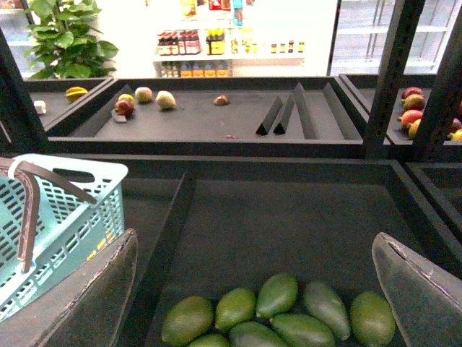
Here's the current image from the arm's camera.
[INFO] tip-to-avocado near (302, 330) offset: right 100 mm; down 354 mm; forward 186 mm
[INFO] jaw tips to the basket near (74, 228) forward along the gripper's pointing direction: 249 mm
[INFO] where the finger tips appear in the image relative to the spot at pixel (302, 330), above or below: above
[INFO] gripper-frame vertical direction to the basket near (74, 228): down
